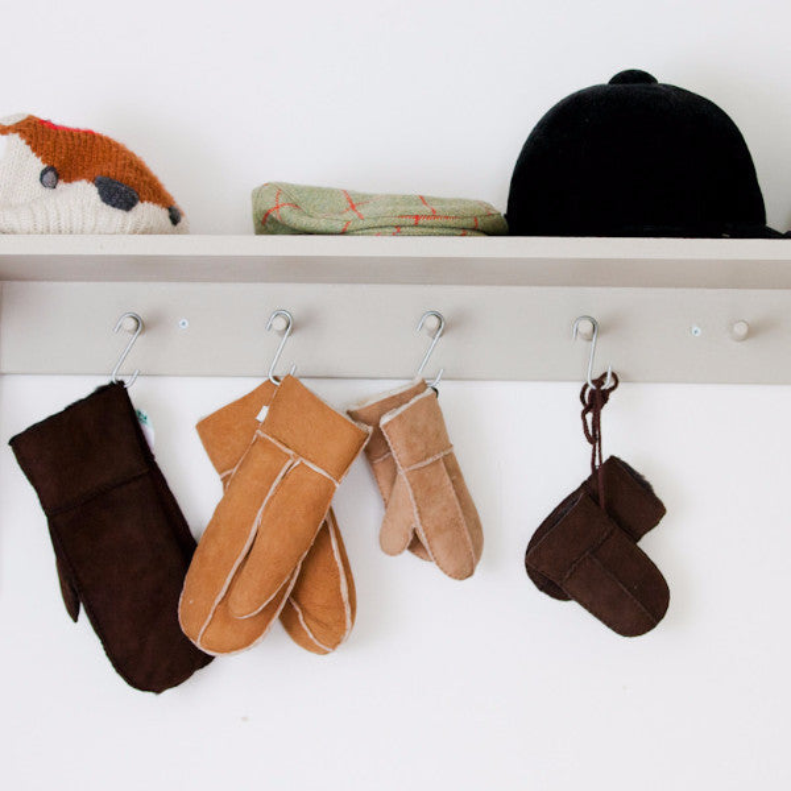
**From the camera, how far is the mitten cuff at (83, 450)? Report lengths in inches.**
Along the camera's viewing axis, the mitten cuff at (83, 450) is 42.8 in out.

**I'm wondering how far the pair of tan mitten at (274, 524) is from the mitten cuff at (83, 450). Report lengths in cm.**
Taking depth into account, the mitten cuff at (83, 450) and the pair of tan mitten at (274, 524) are 19.8 cm apart.

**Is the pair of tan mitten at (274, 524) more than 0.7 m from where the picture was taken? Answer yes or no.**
yes

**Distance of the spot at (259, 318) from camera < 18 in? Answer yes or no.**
no

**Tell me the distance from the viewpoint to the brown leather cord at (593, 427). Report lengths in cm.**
The z-distance from the camera to the brown leather cord at (593, 427) is 107.6 cm.

